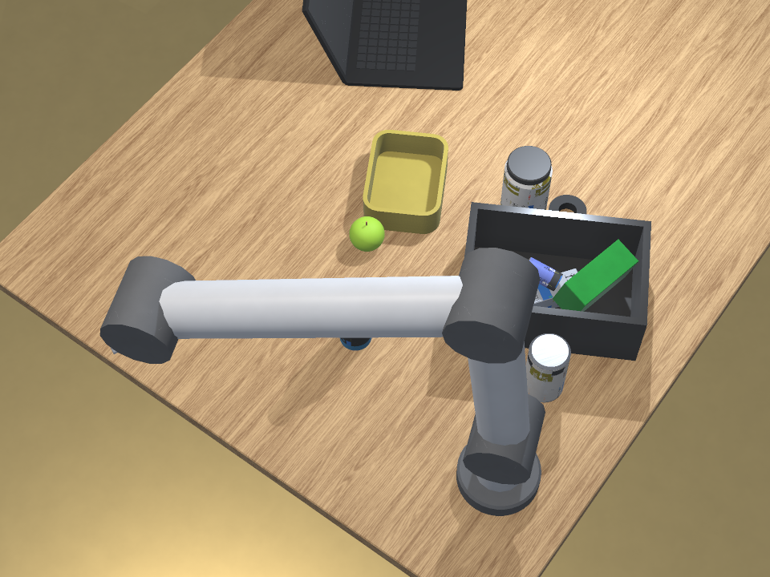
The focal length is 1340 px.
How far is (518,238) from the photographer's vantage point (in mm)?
2295

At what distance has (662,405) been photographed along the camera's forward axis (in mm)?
2949

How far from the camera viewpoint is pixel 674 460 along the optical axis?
2.882 m

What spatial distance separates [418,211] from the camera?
2.376 m

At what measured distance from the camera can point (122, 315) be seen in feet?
5.708

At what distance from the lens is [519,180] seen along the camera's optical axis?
223.7cm

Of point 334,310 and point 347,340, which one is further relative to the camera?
point 347,340

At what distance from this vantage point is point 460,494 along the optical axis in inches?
82.75

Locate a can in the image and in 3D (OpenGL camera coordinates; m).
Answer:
(547, 366), at (0.252, -0.121, -2.080)

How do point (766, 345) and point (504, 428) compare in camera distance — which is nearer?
point (504, 428)

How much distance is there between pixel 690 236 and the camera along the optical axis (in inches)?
92.37

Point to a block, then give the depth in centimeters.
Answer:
(596, 278), 217.2 centimeters

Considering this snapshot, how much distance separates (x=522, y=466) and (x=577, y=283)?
37.5 centimetres

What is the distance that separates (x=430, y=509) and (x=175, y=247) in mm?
656

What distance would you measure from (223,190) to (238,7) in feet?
4.245

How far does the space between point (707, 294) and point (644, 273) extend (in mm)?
180

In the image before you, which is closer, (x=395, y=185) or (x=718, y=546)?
(x=395, y=185)

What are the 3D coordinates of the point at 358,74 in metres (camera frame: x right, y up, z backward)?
(-0.051, 0.405, -2.527)

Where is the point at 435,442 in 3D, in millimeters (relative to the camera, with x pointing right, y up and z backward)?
(80, -248, -2148)
